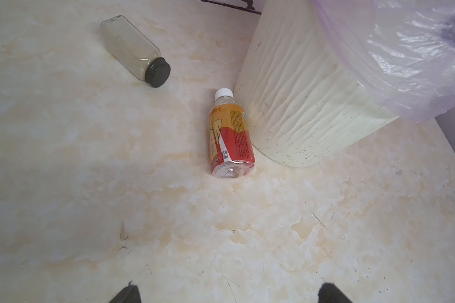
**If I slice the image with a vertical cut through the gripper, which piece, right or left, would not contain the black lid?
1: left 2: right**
2: right

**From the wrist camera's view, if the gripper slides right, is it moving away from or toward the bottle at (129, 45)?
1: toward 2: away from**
2: away from

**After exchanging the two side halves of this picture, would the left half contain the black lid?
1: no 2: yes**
1: no

